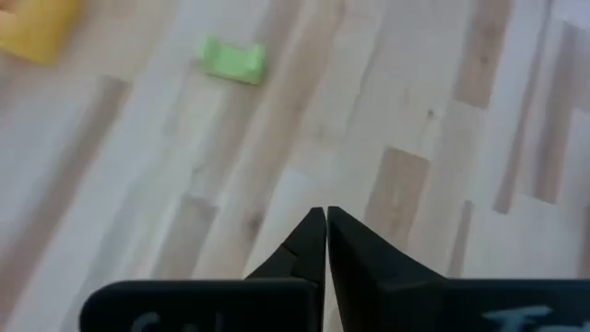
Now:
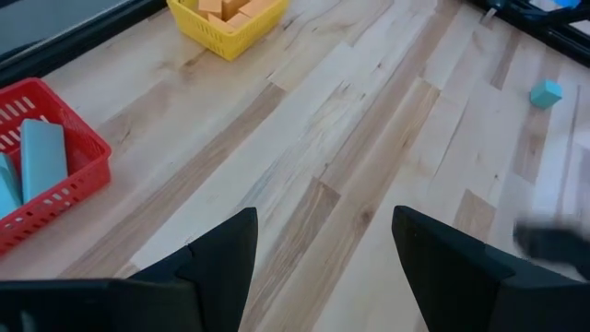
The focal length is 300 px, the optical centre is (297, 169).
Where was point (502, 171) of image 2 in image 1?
[440, 101]
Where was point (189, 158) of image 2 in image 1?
[27, 217]
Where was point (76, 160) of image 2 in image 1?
out of view
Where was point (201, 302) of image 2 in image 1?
on the gripper
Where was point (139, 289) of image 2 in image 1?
on the gripper
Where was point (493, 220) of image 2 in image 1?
[426, 179]
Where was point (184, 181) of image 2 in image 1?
[28, 248]
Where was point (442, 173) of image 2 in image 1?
[352, 134]
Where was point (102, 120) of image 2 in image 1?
out of view
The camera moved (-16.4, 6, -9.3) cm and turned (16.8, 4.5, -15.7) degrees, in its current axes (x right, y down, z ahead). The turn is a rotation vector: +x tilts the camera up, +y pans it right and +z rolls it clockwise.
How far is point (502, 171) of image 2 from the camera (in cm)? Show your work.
Same point in image 1: (440, 101)
Lens distortion: small
Without the rotation = (440, 101) rotated by (-16.8, -4.5, 15.7) degrees = (412, 226)
Disparity in x = 412 − 502 = -90 px
Pixels from centre = 412 − 297 = 115 px
Depth = (focal length × move right − pixels from centre × move ahead) ÷ disparity = (300 × (-16.4) − 115 × (-9.3)) ÷ (-90) = (-4920 − (-1069.5)) ÷ (-90) = -3850.5 ÷ (-90) = 42.8 cm
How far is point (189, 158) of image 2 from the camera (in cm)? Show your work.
Same point in image 1: (27, 217)
Lens distortion: small
Without the rotation = (27, 217) rotated by (-16.8, -4.5, 15.7) degrees = (-53, 228)
Disparity in x = -53 − 189 = -242 px
Pixels from centre = -53 − 297 = -350 px
Depth = (focal length × move right − pixels from centre × move ahead) ÷ disparity = (300 × (-16.4) − (-350) × (-9.3)) ÷ (-242) = (-4920 − 3255) ÷ (-242) = -8175 ÷ (-242) = 33.8 cm
